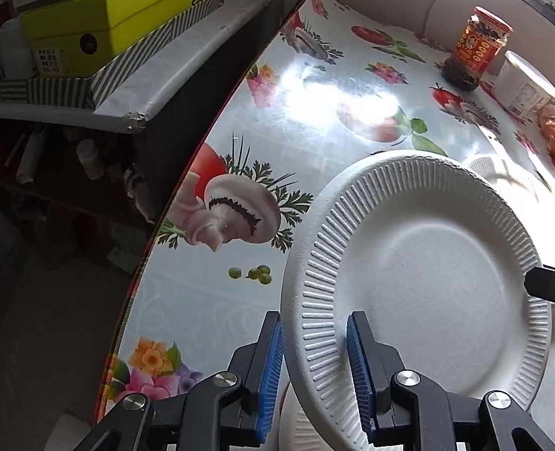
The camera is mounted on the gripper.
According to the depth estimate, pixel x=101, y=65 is 24.3 cm from the camera.
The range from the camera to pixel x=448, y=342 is 12.7 cm.
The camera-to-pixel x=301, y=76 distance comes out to 29.2 cm.
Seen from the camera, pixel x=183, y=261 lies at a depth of 17.4 cm.
